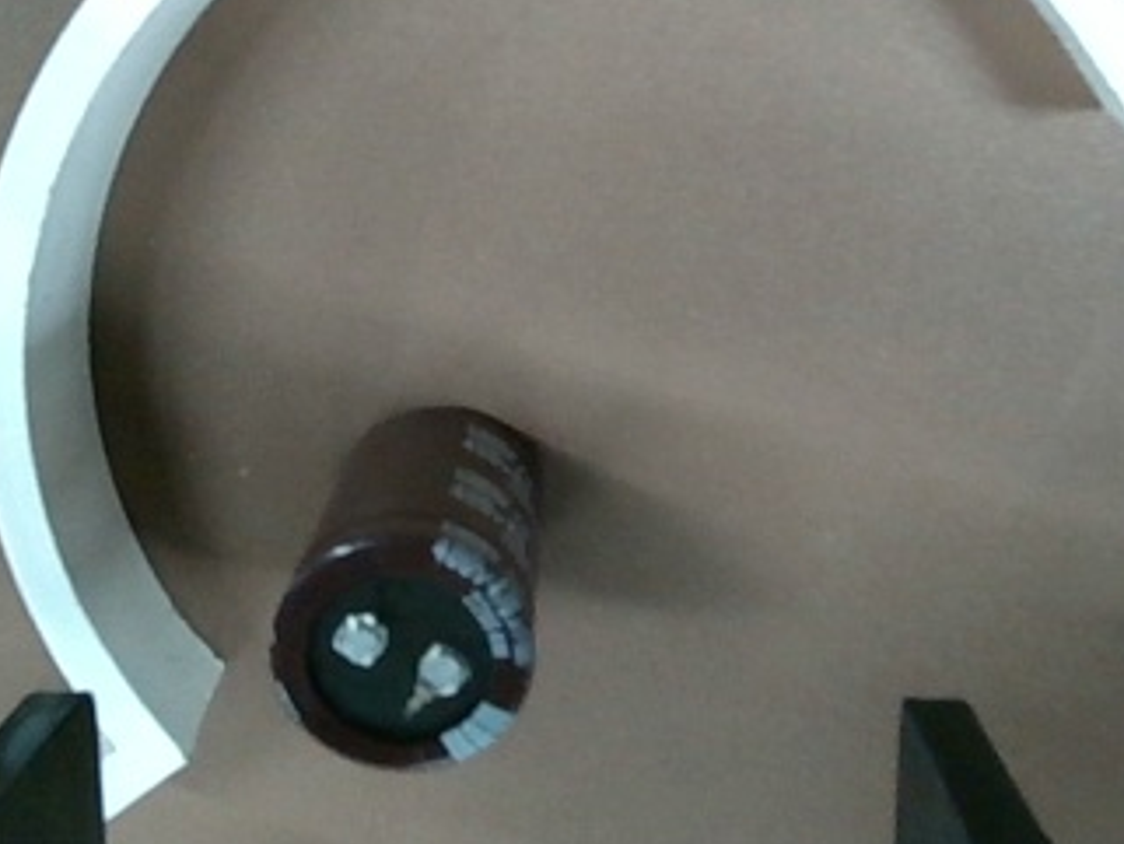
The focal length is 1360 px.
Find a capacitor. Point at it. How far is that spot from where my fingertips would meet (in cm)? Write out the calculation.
Where the fingertips would meet: at (500, 783), depth ~ 16.4 cm
Capacitor: at (407, 614), depth ~ 15.0 cm
Ahead = object depth - fingertip depth = 15.0 - 16.4 = -1.4 cm
Right of the fingertips ~ -0.9 cm
Down from the fingertips ~ -2.4 cm
Distance = sqrt(ahead**2 + right**2 + down**2) = sqrt((-1.4)**2 + (-0.9)**2 + (-2.4)**2) = 2.9 cm
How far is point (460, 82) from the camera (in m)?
0.182
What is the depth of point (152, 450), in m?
0.193
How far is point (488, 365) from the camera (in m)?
0.191
